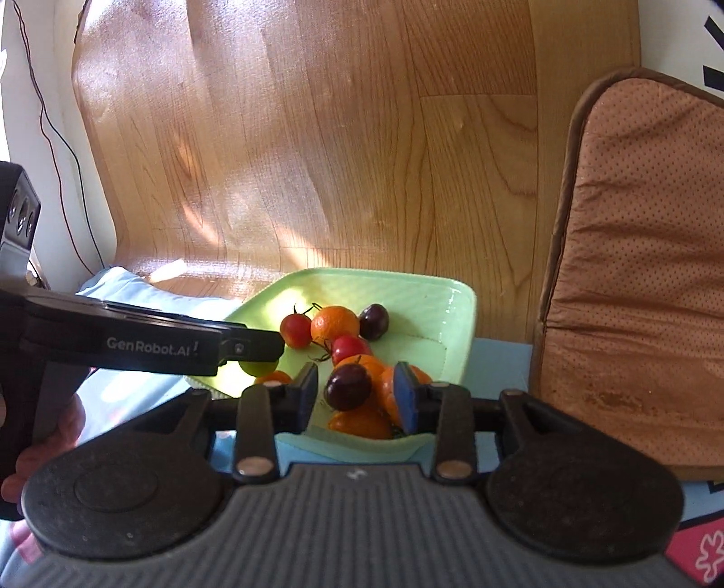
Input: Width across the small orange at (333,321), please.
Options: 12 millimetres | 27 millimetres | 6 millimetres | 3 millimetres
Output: 27 millimetres
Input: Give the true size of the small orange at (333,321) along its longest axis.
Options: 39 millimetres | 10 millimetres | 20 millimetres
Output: 39 millimetres
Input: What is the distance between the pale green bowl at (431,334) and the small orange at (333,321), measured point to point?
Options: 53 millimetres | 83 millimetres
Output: 83 millimetres
